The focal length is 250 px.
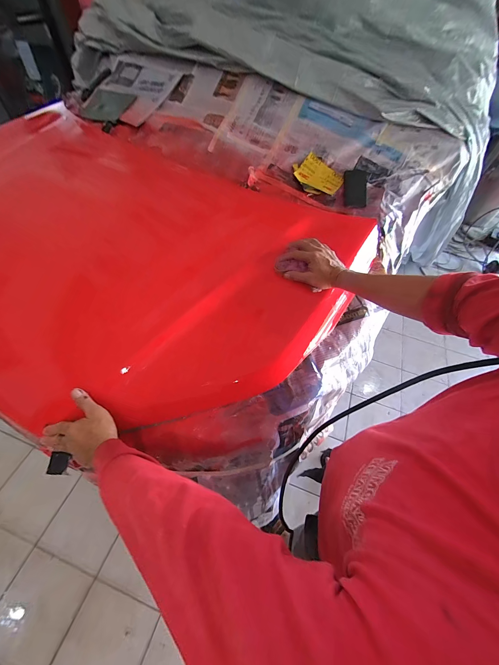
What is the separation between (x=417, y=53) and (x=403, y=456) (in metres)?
1.212

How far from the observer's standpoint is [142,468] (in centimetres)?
38.6

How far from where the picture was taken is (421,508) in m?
0.181

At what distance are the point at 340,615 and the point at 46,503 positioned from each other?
144.6 centimetres

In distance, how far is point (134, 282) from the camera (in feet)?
1.933

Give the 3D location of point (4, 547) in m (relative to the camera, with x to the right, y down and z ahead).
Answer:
(-1.005, 0.883, 1.039)

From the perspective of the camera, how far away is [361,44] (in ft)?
2.511

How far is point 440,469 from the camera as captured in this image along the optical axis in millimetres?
199

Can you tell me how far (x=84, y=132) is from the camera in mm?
899

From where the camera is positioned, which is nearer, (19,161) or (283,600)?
(283,600)

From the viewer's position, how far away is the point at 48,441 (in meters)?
0.493

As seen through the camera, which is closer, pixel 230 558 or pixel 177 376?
pixel 230 558

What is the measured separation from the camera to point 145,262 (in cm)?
61.8

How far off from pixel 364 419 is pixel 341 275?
1.170 meters

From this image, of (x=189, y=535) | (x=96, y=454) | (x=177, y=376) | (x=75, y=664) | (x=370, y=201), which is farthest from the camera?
(x=75, y=664)

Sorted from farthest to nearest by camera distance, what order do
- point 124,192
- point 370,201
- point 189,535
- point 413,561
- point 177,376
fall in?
point 370,201 > point 124,192 > point 177,376 > point 189,535 > point 413,561

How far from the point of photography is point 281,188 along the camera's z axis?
0.780 meters

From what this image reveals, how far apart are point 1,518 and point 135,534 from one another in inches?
51.92

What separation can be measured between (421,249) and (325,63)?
1.143m

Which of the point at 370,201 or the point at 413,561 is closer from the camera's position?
the point at 413,561

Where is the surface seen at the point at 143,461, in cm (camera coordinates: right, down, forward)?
(-16.8, 20.4, 40.3)

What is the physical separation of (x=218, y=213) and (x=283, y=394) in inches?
20.17

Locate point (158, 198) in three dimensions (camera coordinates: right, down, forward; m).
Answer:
(-0.262, -0.386, 0.729)
